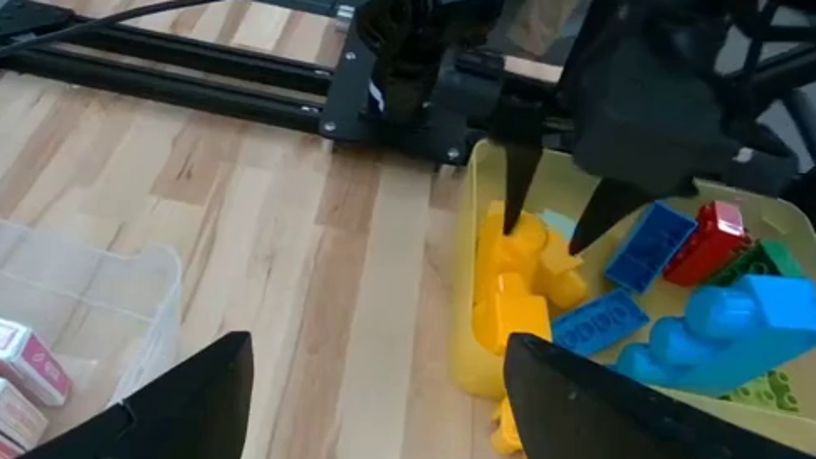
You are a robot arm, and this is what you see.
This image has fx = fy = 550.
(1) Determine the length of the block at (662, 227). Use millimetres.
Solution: Approximately 64 mm.
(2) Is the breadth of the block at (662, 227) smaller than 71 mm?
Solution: Yes.
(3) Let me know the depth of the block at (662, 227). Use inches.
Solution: Approximately 15 in.
